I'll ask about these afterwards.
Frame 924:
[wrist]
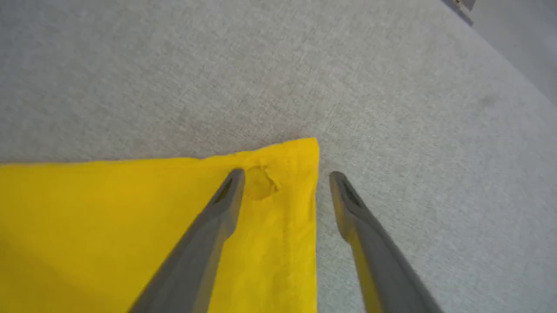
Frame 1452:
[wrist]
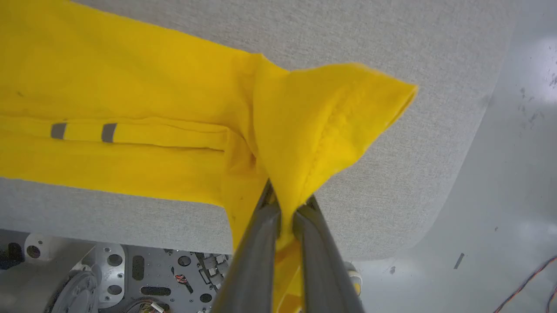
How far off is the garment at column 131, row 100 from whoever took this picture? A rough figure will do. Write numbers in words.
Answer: fourteen centimetres
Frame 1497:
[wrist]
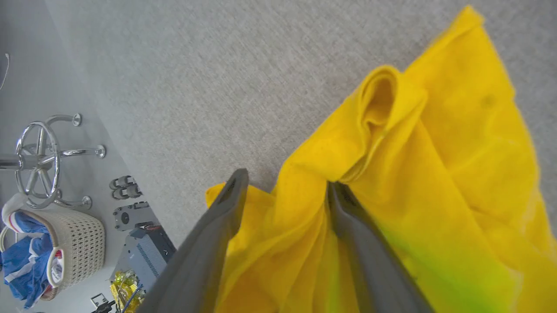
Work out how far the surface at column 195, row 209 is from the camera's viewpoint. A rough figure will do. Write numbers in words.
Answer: fifteen centimetres
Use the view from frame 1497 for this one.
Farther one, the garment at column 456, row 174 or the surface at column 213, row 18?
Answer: the surface at column 213, row 18
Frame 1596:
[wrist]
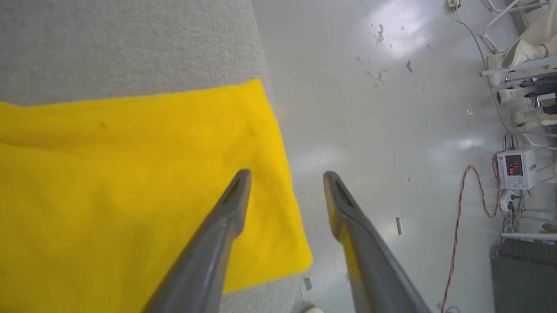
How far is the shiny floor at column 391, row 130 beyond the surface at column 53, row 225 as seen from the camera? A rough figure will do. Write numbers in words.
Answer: forty-six centimetres
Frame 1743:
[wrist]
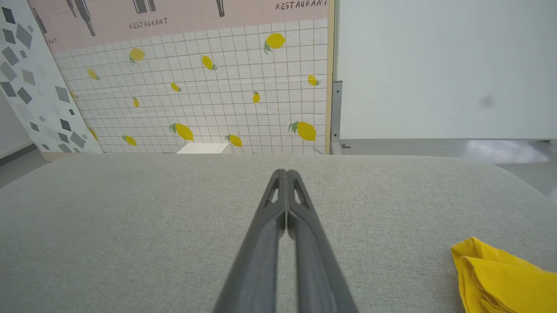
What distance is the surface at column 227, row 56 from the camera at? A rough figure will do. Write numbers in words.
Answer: eighty-four centimetres
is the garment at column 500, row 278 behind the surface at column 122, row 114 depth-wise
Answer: no
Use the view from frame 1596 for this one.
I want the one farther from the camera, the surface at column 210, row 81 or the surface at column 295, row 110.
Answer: the surface at column 295, row 110
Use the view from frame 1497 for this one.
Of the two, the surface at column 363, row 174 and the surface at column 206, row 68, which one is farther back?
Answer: the surface at column 206, row 68
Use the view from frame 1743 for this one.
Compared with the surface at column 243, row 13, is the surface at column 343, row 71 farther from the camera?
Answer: yes
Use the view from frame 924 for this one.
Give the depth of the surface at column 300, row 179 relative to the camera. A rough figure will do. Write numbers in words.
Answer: twelve centimetres
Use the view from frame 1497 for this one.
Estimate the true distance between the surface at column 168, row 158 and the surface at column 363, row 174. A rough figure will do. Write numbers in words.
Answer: thirteen centimetres
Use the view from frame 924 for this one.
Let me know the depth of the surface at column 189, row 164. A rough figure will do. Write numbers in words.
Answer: eleven centimetres
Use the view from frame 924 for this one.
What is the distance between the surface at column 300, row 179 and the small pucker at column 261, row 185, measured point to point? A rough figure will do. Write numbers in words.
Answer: two centimetres
